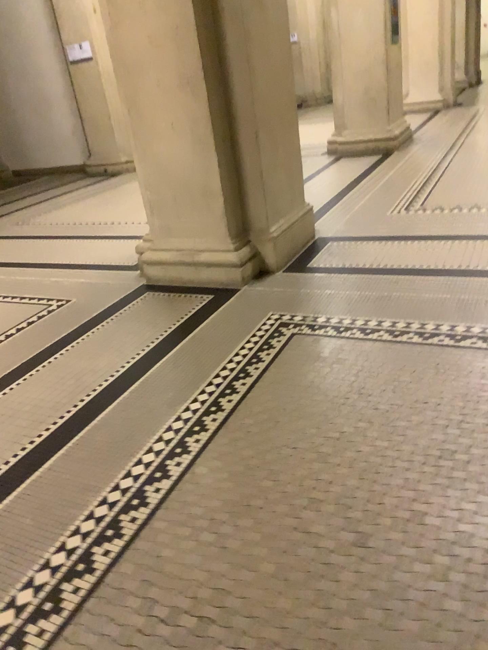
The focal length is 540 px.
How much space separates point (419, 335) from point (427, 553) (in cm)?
115

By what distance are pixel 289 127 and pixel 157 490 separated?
2606 mm

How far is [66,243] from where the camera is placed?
4805 millimetres

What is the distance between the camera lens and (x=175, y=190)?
10.5ft

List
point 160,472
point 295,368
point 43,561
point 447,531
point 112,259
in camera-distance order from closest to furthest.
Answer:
point 447,531, point 43,561, point 160,472, point 295,368, point 112,259

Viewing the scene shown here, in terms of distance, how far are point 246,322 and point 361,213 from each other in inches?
76.4

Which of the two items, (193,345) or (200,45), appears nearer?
(193,345)

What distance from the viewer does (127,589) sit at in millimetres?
1367

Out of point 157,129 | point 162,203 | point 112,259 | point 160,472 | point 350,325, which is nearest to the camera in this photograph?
point 160,472

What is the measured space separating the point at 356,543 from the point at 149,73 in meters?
2.59

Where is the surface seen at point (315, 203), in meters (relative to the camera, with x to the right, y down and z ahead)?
(0.64, -1.01, 4.78)

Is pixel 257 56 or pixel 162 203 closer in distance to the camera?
pixel 257 56

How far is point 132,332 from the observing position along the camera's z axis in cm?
281

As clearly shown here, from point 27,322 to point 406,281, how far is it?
2.16 m

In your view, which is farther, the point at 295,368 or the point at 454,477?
the point at 295,368

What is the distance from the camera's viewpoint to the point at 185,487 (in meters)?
1.68

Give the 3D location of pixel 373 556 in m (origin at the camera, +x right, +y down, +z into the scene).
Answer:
(0.32, 0.59, 1.34)

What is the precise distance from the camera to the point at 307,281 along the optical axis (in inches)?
123

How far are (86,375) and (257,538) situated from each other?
1279mm

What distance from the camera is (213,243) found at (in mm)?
3223

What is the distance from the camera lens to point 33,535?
62.2 inches

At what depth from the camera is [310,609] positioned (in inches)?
48.5

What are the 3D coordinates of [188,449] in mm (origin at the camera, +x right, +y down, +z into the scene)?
(-187, 450, 1850)
